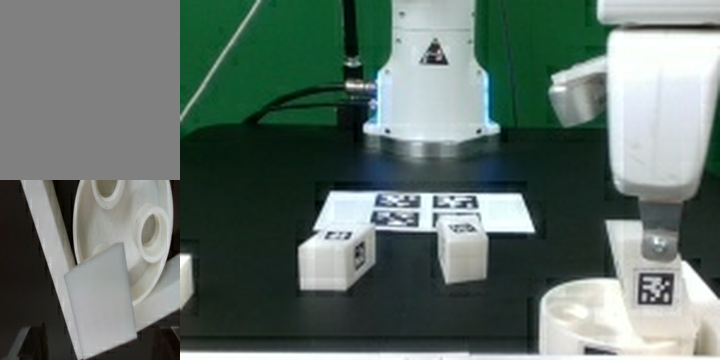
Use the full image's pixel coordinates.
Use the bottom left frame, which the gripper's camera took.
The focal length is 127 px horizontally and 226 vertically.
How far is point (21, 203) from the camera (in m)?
0.155
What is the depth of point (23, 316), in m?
0.187
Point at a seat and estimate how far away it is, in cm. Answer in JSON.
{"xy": [120, 220], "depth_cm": 14.9}
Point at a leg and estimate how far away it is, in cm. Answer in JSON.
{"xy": [100, 304], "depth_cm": 7.7}
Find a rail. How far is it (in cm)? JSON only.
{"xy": [50, 236], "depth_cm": 13.2}
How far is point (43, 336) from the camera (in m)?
0.078
